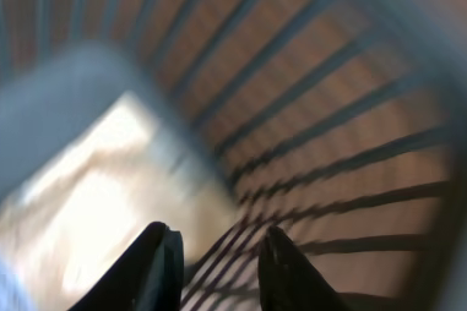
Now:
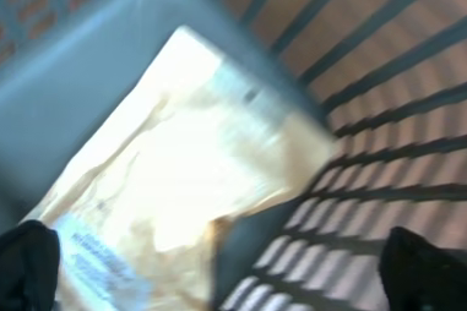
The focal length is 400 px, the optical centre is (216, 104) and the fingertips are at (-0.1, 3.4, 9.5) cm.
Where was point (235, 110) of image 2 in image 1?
[164, 172]
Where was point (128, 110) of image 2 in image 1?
[63, 163]
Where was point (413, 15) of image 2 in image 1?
[307, 101]
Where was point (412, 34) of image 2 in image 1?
[306, 117]
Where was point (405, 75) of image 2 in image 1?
[297, 150]
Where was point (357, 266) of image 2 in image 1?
[242, 309]
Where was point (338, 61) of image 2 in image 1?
[250, 134]
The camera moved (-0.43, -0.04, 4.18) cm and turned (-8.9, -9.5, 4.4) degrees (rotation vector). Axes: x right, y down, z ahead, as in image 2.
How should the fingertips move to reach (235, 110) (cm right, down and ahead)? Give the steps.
Match in image 1: (164, 172)
Lens distortion: small
Corrected for the turn = (164, 172) rotated by (8.9, 9.5, -4.4) degrees = (234, 110)
Shift in x = 234 - 235 = -1 px, too small to triangulate
Estimated depth: about 29.3 cm
Right of the camera = (x - centre x) * depth / focal length = (235 - 216) * 29.3 / 400 = 1.4 cm
Down from the camera = (y - centre y) * depth / focal length = (110 - 104) * 29.3 / 400 = 0.4 cm
Offset = (right, down, depth) - fingertips = (1.4, 0.4, 29.3) - (-0.1, 3.4, 9.5) = (1.5, -3.0, 19.8) cm
Between the fingers? no
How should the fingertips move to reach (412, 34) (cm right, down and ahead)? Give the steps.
Match in image 1: (306, 117)
Lens distortion: small, but there's too little parallax to triangulate reliably
Estimated depth: about 23.7 cm
Right of the camera = (x - centre x) * depth / focal length = (412 - 216) * 23.7 / 400 = 11.6 cm
Down from the camera = (y - centre y) * depth / focal length = (34 - 104) * 23.7 / 400 = -4.1 cm
Offset = (right, down, depth) - fingertips = (11.6, -4.1, 23.7) - (-0.1, 3.4, 9.5) = (11.7, -7.5, 14.2) cm
Between the fingers? no
